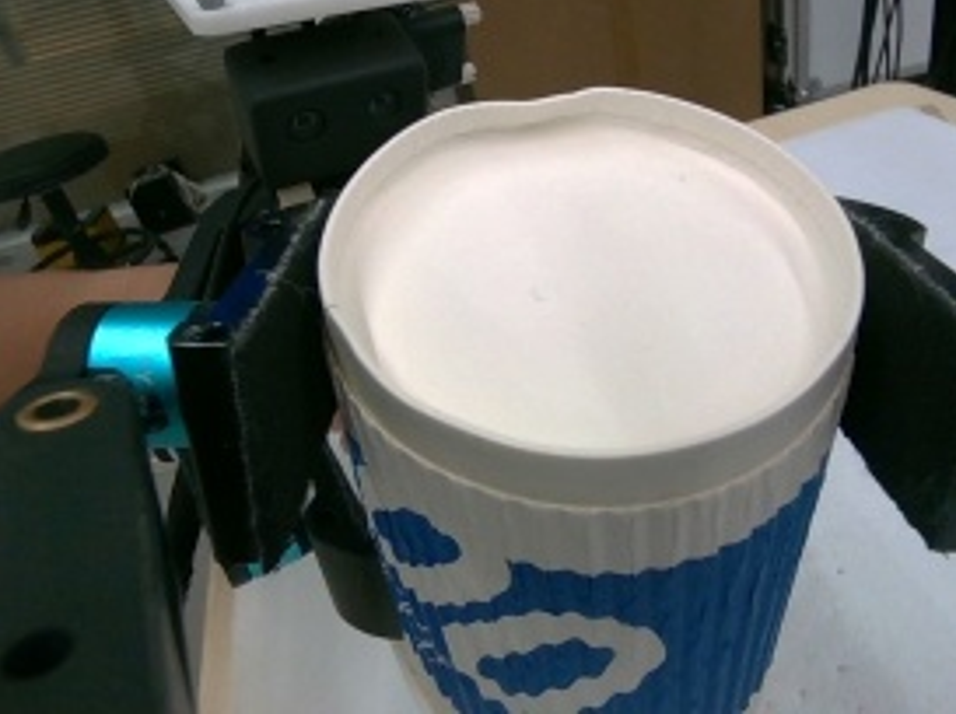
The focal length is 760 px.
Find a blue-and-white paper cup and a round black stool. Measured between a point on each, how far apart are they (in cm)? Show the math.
Blue-and-white paper cup: pixel (590, 257), depth ≈ 9.1 cm
Round black stool: pixel (26, 173), depth ≈ 184.4 cm
Gap in the image plane ≈ 123.3 cm
Depth gap = 184.4 - 9.1 = 175.3 cm
Distance = sqrt(gap in the image plane^2 + depth gap^2) = sqrt(123.3^2 + 175.3^2) = 214.3 cm
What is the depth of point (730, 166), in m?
0.100
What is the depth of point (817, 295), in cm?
8.7
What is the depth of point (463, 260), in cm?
9.2
